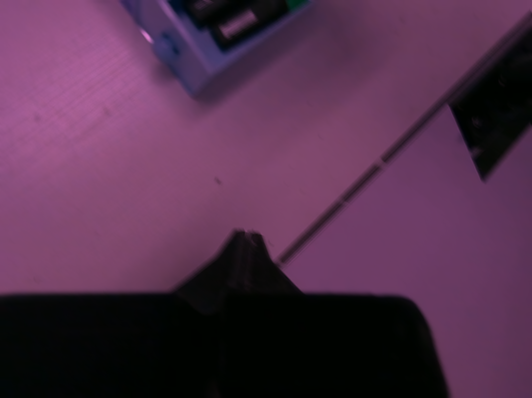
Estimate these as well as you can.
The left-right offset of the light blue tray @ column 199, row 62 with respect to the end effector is 0.04 m left.
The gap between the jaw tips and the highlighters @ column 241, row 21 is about 0.21 m.
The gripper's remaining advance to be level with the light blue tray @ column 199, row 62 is 0.13 m.
